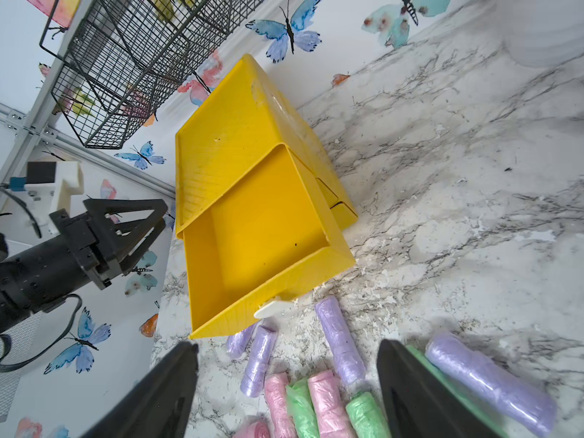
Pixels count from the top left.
- ok so pixel (527, 79) and pixel (227, 71), which one is further away from the camera in this shot
- pixel (227, 71)
- Which is farther from the spot the photo was taken from, pixel (572, 415) or pixel (169, 308)?
- pixel (169, 308)
- From this vantage point, how far off is pixel (341, 413)?
- 32.8 cm
- Which one is closer up, pixel (189, 274) or pixel (331, 302)?
- pixel (189, 274)
- How far would I have to move to get from pixel (189, 274) to pixel (527, 79) in a straight line?
- 51.6 cm
